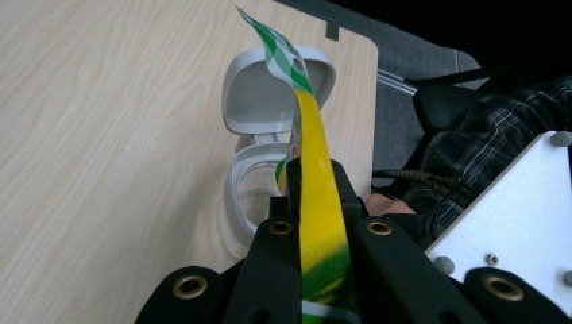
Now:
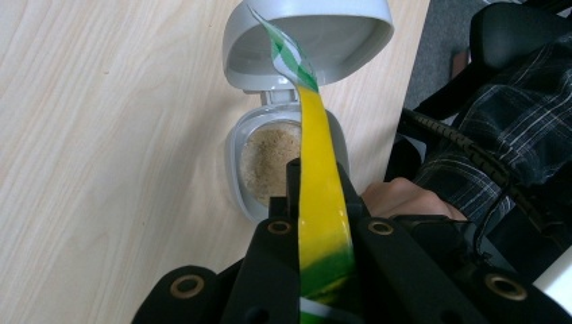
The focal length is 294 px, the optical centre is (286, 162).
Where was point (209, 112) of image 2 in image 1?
[208, 176]
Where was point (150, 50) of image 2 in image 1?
[159, 132]
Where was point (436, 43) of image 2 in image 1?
[402, 137]
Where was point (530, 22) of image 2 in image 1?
[456, 94]
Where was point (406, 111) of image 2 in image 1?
[376, 171]
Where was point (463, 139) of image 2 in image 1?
[424, 174]
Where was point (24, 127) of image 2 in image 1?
[48, 196]
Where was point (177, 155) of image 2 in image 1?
[180, 213]
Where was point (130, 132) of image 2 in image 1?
[139, 196]
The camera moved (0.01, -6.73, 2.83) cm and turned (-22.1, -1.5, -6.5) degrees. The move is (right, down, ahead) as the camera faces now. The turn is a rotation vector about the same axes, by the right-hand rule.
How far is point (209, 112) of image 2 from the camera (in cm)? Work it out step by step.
Same point in image 1: (208, 176)
Lens distortion: small
Corrected for the turn = (208, 176) rotated by (22.1, 1.5, 6.5) degrees = (217, 50)
Shift in y = 50 - 112 = -62 px
Pixels from centre = 50 - 162 = -112 px
Depth = (focal length * move down - pixels from centre * move ahead) / shift = (294 * (-6.73) - (-112) * 2.83) / (-62) = (-1978.62 - (-316.96)) / (-62) = -1661.66 / (-62) = 26.8 cm
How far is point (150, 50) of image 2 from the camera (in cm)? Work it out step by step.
Same point in image 1: (159, 132)
Lens distortion: small
Corrected for the turn = (159, 132) rotated by (22.1, 1.5, 6.5) degrees = (163, -9)
Shift in y = -9 - 50 = -59 px
Pixels from centre = -9 - 162 = -171 px
Depth = (focal length * move down - pixels from centre * move ahead) / shift = (294 * (-6.73) - (-171) * 2.83) / (-59) = (-1978.62 - (-483.93)) / (-59) = -1494.69 / (-59) = 25.3 cm
